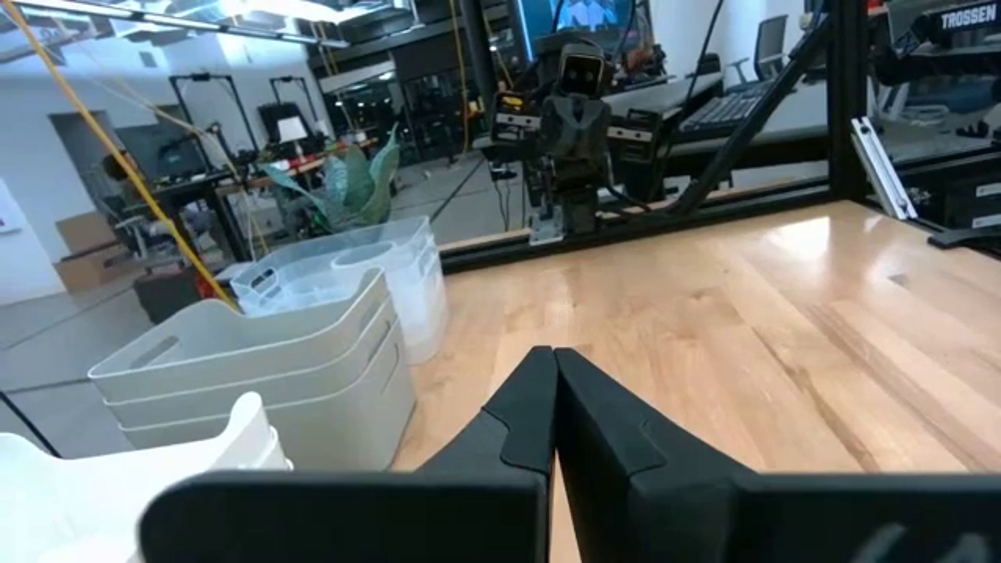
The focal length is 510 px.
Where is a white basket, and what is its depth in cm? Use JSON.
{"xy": [301, 343], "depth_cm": 32.1}
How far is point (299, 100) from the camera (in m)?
4.532
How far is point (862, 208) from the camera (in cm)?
64.2
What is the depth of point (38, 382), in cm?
308.9
